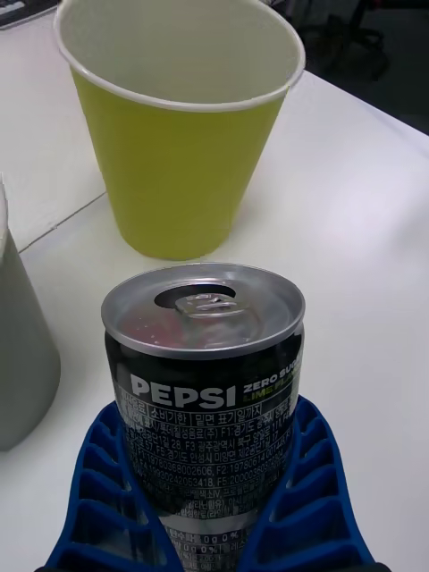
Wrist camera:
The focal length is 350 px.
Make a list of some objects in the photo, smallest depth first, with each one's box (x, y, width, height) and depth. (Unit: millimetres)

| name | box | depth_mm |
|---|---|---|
| gray cup | [0, 179, 60, 272] | 256 |
| yellow paper cup | [55, 0, 250, 259] | 428 |
| black office chair | [298, 0, 131, 80] | 2362 |

